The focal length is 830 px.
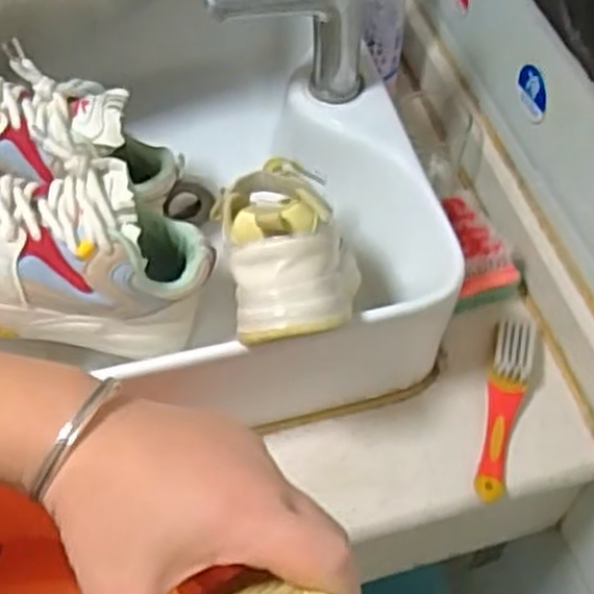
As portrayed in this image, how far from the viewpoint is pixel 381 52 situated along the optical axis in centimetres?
84.0

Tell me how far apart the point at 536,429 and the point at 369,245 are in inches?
7.95

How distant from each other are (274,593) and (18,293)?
303 mm

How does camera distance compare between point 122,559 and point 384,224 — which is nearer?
point 122,559

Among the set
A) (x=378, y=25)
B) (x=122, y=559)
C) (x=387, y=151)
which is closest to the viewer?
(x=122, y=559)

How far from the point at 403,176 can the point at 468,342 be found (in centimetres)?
15.5

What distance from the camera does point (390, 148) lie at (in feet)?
2.256

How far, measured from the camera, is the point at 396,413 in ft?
2.237

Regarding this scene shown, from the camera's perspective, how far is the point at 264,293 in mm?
520

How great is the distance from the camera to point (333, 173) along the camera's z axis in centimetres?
71.0

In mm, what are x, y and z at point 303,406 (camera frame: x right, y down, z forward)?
(5, 84, 642)

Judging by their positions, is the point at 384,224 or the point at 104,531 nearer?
the point at 104,531

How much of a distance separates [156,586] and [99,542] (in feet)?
0.090

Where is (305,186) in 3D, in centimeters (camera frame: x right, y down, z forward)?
(0.7, -8.2, 61.1)

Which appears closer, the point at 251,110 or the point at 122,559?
the point at 122,559

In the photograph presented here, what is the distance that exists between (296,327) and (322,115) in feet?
0.875

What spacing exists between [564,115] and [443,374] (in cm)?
24.0

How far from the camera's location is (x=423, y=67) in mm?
951

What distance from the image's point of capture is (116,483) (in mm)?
329

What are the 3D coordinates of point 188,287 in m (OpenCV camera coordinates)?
(-0.078, -0.007, 0.601)

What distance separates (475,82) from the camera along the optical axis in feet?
2.698

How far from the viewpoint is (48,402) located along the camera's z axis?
337 millimetres

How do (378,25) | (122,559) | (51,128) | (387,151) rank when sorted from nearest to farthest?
(122,559), (51,128), (387,151), (378,25)
